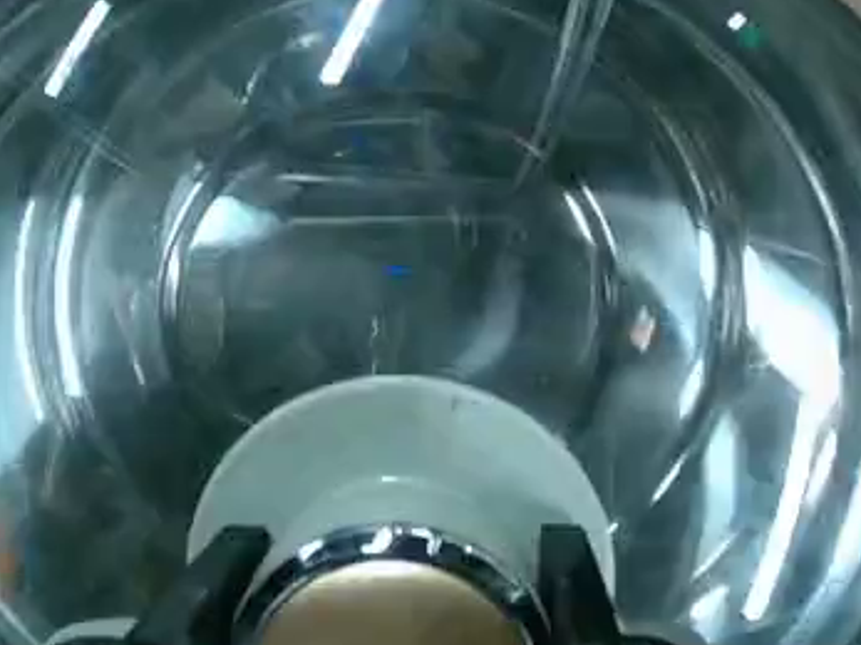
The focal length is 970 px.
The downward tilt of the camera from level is 73°.
